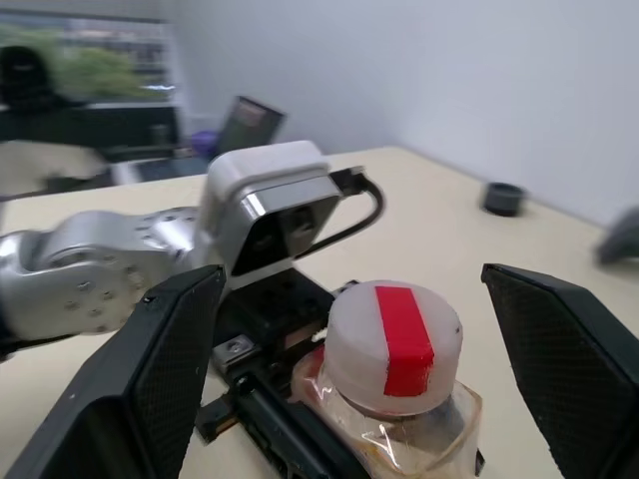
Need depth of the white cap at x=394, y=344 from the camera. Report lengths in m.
The camera is 0.10 meters from the white cap at x=394, y=344.

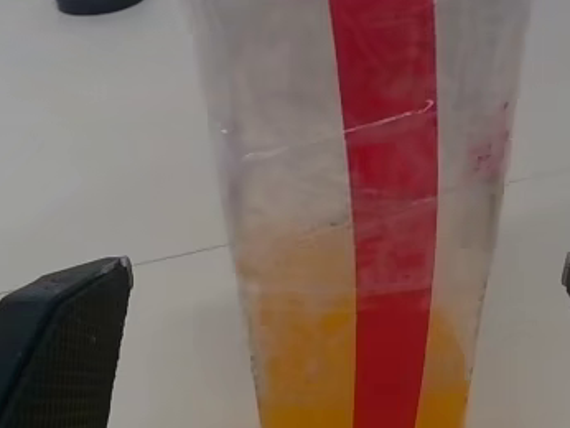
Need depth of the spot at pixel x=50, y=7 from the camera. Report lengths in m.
The camera is 0.45 meters from the spot at pixel x=50, y=7.

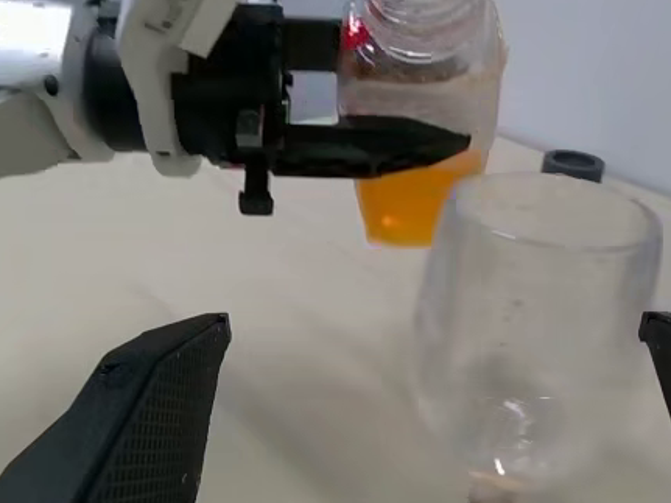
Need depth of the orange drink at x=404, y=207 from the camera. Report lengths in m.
The camera is 0.25 meters from the orange drink at x=404, y=207.

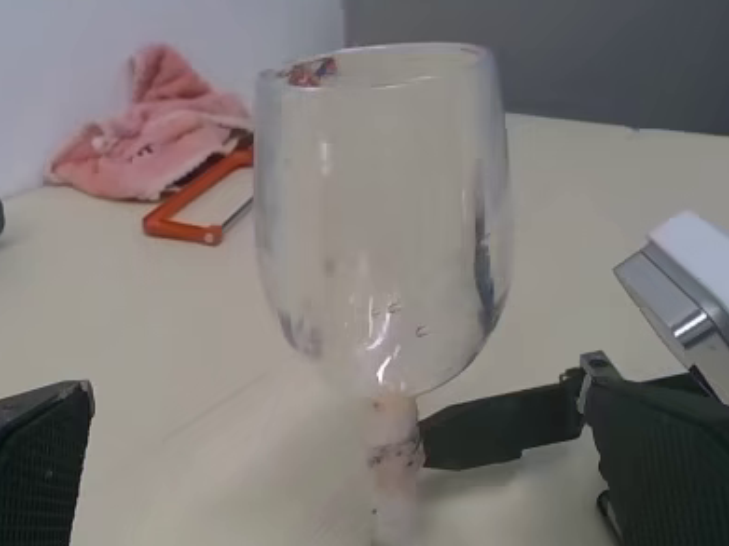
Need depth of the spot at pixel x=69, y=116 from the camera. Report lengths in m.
The camera is 0.65 meters from the spot at pixel x=69, y=116.

